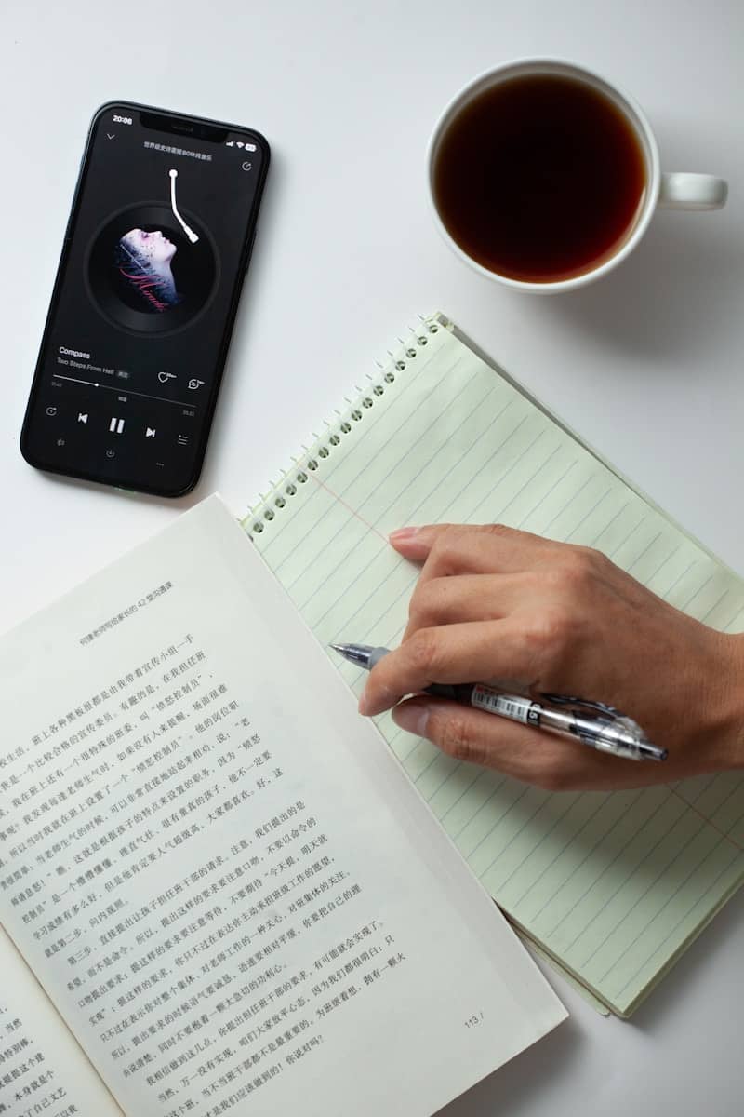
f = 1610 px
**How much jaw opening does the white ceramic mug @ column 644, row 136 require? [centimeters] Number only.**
8.3

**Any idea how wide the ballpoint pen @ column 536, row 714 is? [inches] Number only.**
0.5

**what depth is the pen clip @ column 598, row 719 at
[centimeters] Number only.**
57.2

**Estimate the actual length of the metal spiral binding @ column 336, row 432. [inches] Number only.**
4.5

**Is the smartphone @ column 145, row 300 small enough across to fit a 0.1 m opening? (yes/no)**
Yes.

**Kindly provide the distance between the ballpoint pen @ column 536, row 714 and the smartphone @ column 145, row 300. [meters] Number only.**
0.231

